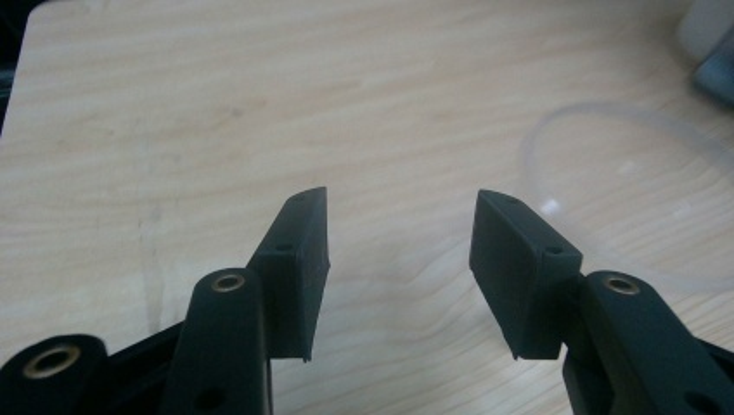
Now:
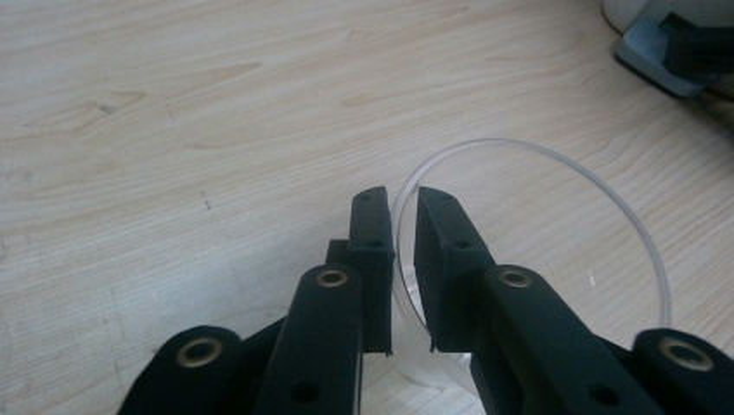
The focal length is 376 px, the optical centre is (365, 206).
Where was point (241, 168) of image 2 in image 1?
[346, 162]
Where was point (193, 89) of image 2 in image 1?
[305, 99]
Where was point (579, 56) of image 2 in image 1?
[654, 85]
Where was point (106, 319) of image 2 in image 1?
hidden
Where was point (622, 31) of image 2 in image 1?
[699, 62]
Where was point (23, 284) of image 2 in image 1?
[173, 239]
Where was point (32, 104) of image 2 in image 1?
[181, 106]
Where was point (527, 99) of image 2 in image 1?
[604, 119]
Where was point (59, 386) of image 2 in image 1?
hidden
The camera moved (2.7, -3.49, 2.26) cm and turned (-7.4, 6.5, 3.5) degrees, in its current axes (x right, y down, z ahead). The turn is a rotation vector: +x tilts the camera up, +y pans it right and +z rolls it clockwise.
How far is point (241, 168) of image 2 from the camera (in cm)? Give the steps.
Same point in image 1: (346, 162)
Lens distortion: small
Without the rotation = (346, 162) rotated by (7.4, -6.5, -3.5) degrees = (297, 113)
Disparity in x = 297 − 241 = 56 px
Pixels from centre = 297 − 365 = -68 px
Depth = (focal length × move right − pixels from centre × move ahead) ÷ disparity = (376 × 2.7 − (-68) × 2.26) ÷ 56 = (1015.2 − (-153.68)) ÷ 56 = 1168.88 ÷ 56 = 20.9 cm
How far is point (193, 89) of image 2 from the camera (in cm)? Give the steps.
Same point in image 1: (305, 99)
Lens distortion: small
Without the rotation = (305, 99) rotated by (7.4, -6.5, -3.5) degrees = (248, 46)
Disparity in x = 248 − 193 = 55 px
Pixels from centre = 248 − 365 = -117 px
Depth = (focal length × move right − pixels from centre × move ahead) ÷ disparity = (376 × 2.7 − (-117) × 2.26) ÷ 55 = (1015.2 − (-264.42)) ÷ 55 = 1279.62 ÷ 55 = 23.3 cm
